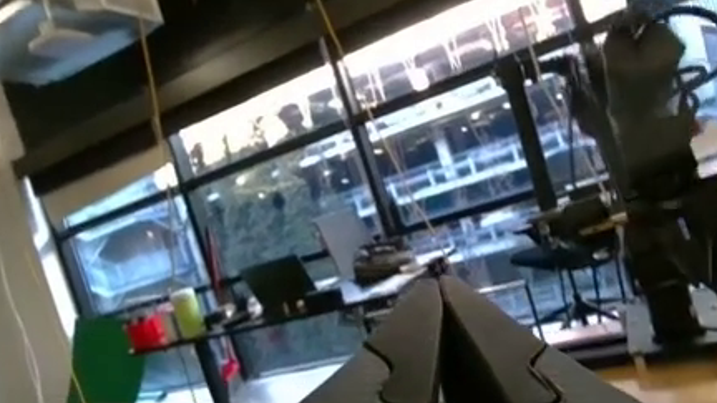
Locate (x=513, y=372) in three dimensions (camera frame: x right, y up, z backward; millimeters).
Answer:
(19, -21, -64)

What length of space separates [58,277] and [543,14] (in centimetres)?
366.3

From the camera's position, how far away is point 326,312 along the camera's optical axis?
206.5 cm

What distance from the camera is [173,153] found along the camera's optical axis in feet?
12.10

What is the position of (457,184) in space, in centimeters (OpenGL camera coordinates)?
(57.7, 9.5, -308.6)

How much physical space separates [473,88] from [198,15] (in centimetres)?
170.4

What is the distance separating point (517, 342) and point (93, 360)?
403.6cm

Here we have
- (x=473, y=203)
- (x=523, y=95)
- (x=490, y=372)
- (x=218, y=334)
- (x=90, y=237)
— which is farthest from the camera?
(x=90, y=237)

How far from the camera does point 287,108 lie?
337.5 cm

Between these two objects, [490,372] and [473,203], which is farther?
[473,203]

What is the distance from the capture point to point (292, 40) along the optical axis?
10.133 ft

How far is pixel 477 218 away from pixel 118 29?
7.525 ft

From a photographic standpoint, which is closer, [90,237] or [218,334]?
[218,334]

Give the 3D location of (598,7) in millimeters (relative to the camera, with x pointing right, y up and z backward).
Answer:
(1200, 970, -2606)

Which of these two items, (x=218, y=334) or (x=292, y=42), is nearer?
(x=218, y=334)

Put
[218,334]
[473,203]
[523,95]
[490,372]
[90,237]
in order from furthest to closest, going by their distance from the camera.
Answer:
[90,237], [473,203], [218,334], [523,95], [490,372]

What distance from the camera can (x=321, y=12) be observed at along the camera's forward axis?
2.99 meters

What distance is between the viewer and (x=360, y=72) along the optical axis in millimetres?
3170

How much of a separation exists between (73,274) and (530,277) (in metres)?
3.26

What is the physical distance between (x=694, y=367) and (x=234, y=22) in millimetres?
3096

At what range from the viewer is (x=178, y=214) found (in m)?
3.72

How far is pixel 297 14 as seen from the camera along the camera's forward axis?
10.028ft

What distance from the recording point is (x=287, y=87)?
3351 millimetres
